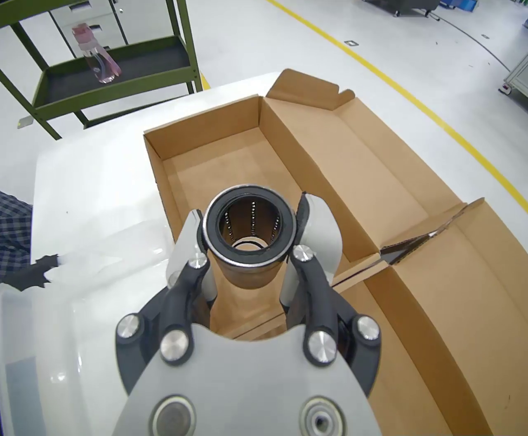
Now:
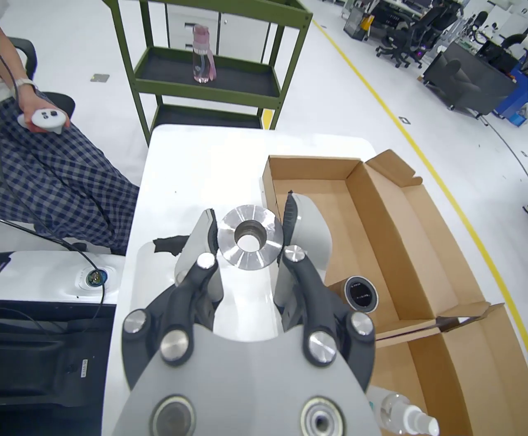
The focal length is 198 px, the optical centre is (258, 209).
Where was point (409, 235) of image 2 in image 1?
[337, 161]
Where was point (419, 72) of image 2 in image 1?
out of view
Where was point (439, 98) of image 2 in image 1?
[382, 9]
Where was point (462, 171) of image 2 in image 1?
[426, 75]
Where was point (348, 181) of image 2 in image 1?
[261, 125]
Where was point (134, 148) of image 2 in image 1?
hidden
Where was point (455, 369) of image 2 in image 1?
[420, 307]
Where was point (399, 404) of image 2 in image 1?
hidden
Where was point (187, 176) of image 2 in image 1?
[76, 190]
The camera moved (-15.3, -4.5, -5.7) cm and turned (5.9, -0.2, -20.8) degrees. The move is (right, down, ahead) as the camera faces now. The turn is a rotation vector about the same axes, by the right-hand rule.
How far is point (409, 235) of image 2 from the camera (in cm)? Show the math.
Match in image 1: (337, 161)
Lens distortion: too large to triangulate
Estimated depth ≈ 36.7 cm
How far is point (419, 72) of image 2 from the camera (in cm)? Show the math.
Match in image 1: out of view, so can't triangulate
Estimated depth ≈ 310.2 cm
